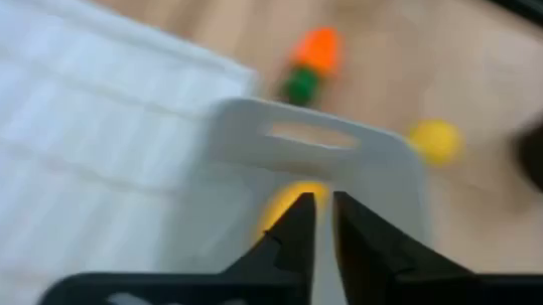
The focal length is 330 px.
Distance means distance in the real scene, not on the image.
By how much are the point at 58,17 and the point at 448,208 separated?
350mm

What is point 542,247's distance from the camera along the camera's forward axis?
0.30m

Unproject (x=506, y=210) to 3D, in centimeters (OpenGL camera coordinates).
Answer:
(22.8, -5.7, -30.2)

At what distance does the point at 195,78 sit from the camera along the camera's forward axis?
9.94 inches

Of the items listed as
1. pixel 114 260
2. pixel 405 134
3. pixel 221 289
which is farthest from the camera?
pixel 405 134

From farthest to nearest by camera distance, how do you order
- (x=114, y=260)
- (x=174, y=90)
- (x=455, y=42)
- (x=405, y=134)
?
(x=455, y=42), (x=405, y=134), (x=174, y=90), (x=114, y=260)

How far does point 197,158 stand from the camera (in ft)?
0.75

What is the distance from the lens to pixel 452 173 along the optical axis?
0.991 feet

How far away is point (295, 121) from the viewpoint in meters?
0.20

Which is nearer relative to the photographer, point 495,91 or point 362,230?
point 362,230

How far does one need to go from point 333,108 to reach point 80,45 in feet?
0.67

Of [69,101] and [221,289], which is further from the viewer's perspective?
[69,101]

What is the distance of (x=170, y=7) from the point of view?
289 millimetres

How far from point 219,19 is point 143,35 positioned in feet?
0.24

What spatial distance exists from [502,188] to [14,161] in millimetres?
399

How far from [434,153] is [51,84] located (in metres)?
0.29

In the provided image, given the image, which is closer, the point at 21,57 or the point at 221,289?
the point at 221,289

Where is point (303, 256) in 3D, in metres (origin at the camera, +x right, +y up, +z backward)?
(0.006, -0.020, -0.064)

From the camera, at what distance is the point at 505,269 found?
275mm

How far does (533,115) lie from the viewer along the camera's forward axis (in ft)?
1.23

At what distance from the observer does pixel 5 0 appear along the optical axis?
23.7cm

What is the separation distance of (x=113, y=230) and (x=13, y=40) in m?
0.15

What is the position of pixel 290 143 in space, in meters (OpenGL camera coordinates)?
(0.013, 0.006, -0.215)
